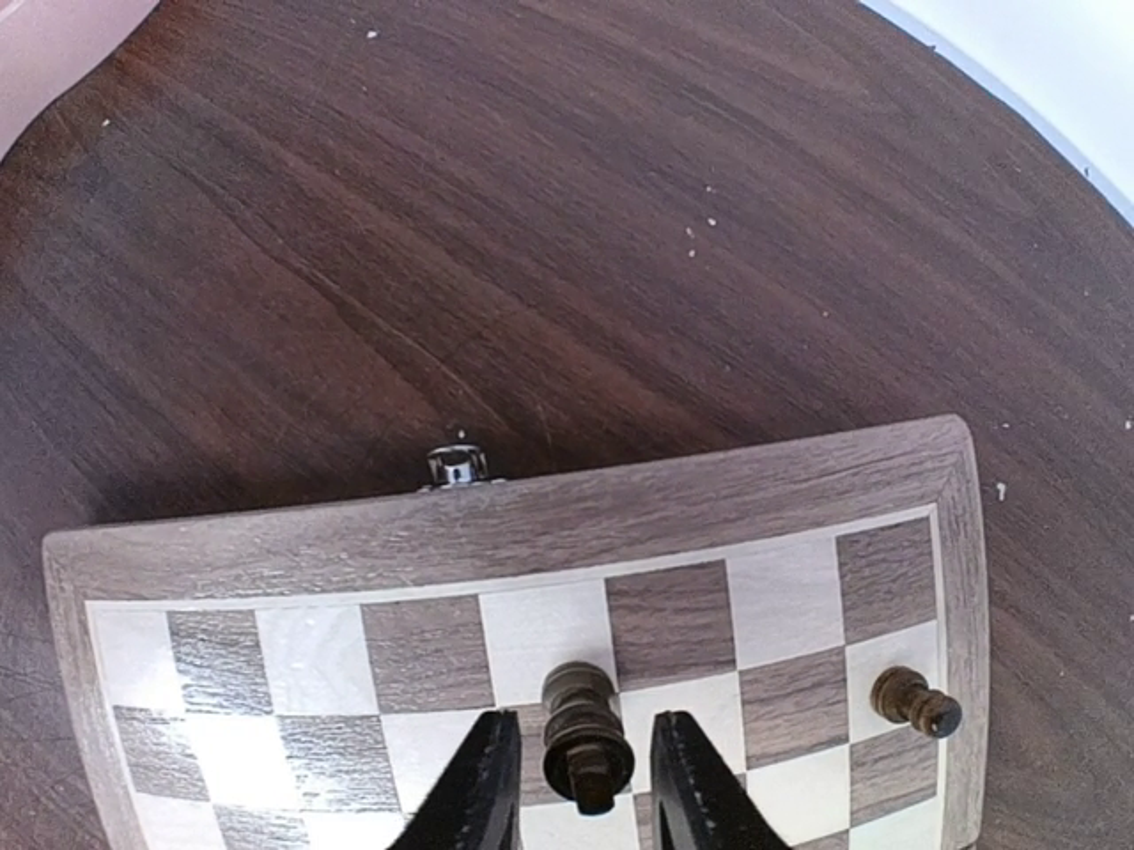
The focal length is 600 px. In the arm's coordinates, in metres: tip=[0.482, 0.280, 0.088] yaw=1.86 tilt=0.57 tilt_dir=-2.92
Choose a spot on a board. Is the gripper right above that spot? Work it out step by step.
Board: at (280, 672)
Going straight down, the gripper lands at: (585, 741)
Error right in the image ≈ -0.078 m
Error up in the image ≈ -0.003 m
Image right, in the arm's axes = (cos(yaw), sin(yaw)) = (cos(1.86), sin(1.86)) = (-0.285, 0.958)
Image up, in the arm's axes = (-sin(yaw), cos(yaw)) = (-0.958, -0.285)
Move = error right × image right + error up × image up = -0.078 × (-0.285, 0.958) + (-0.003) × (-0.958, -0.285) = (0.025, -0.074) m
Goal = tip + move = (0.482, 0.280) + (0.025, -0.074) = (0.507, 0.206) m
Distance to move = √(0.025² + (-0.074)²) = 0.078 m
Lined up (within 0.02 m)? 0.078 ≥ 0.02, so no
